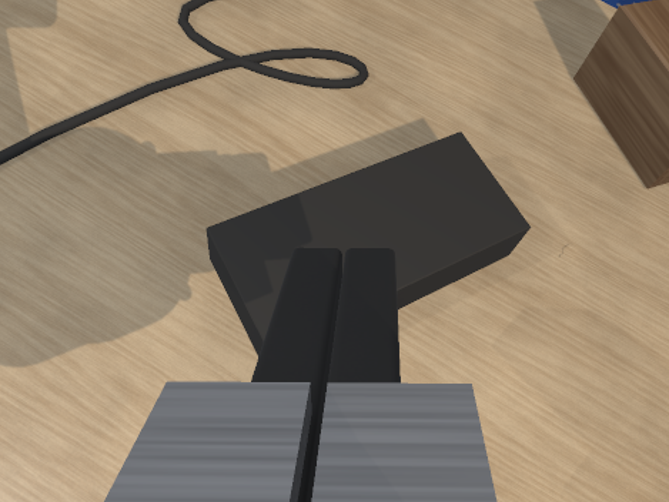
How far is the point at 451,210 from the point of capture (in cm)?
24.6

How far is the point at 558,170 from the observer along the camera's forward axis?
295mm

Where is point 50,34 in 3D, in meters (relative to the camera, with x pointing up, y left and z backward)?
(0.100, 0.130, -0.296)

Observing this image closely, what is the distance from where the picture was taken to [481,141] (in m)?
0.298

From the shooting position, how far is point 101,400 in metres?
0.224

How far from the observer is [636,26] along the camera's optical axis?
0.902 feet

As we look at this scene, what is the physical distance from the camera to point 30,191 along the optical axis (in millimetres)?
258

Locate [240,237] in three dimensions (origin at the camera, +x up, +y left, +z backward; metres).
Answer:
(0.005, 0.034, -0.229)

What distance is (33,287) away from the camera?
240 mm

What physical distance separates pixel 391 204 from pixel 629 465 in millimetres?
134

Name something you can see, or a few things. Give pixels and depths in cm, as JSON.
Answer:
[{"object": "block", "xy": [374, 208], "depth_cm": 24.2}]

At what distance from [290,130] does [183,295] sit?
0.301 feet

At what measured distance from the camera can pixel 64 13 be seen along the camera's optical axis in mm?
303
